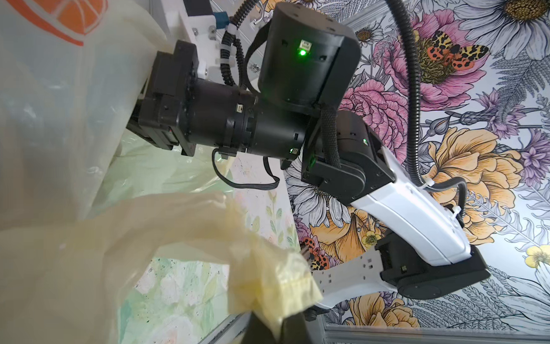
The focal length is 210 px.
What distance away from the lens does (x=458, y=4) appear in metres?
0.647

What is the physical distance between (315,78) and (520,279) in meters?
0.862

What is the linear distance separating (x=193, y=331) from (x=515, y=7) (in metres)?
1.113

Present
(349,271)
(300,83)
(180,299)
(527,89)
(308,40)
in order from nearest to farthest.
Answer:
(308,40) < (300,83) < (180,299) < (349,271) < (527,89)

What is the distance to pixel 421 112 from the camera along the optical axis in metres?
0.699

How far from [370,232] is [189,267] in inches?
24.62

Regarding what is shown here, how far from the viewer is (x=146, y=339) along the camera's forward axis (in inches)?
12.25

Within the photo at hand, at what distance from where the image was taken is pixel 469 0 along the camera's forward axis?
63.3cm

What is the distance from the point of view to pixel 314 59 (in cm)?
13.8

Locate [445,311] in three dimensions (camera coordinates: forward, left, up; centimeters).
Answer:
(67.9, -53.1, -40.5)

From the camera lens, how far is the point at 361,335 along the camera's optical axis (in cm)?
78.4

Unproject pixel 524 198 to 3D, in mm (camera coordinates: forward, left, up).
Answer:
(588, -697, -68)

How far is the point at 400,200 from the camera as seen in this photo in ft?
0.738

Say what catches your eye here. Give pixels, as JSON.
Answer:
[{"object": "plastic bag", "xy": [271, 271]}]

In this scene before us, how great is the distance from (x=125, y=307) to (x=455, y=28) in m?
1.052

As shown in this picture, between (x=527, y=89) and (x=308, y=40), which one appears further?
(x=527, y=89)

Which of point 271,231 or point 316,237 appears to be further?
point 316,237

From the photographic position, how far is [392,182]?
0.676 ft
